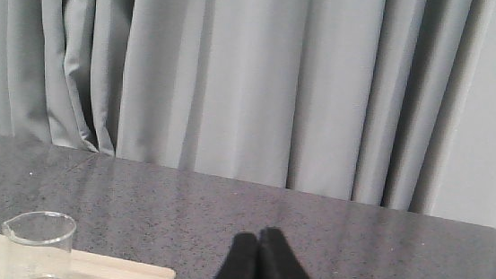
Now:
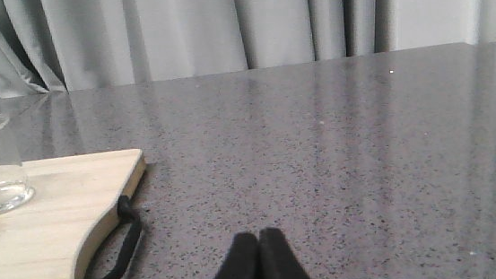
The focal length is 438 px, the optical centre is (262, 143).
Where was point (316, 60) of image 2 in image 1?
[351, 200]
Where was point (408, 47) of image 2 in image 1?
[441, 216]
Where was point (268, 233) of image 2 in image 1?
on the gripper
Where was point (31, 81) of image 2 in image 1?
[87, 138]
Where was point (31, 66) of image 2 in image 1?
[92, 126]
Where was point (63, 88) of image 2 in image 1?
[112, 153]
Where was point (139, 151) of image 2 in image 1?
[173, 273]
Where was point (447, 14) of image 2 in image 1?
[486, 198]
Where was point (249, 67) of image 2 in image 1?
[287, 187]
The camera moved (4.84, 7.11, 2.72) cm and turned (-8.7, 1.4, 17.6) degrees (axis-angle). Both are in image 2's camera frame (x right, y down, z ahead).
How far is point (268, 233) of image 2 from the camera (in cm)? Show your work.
Match in image 1: it moves with the camera, so can't triangulate
Estimated depth ≈ 11.0 cm
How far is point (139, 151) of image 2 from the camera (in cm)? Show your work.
Match in image 1: (173, 273)
Lens distortion: small
Without the rotation = (173, 273) rotated by (8.7, -1.4, -17.6) degrees = (198, 226)
Disparity in y = 226 - 151 = 75 px
Pixels from centre = 226 - 143 = 83 px
Depth = (focal length * move down - pixels from centre * move ahead) / disparity = (438 * 7.11 - 83 * 2.72) / 75 = (3114.18 - 225.76) / 75 = 2888.42 / 75 = 38.5 cm
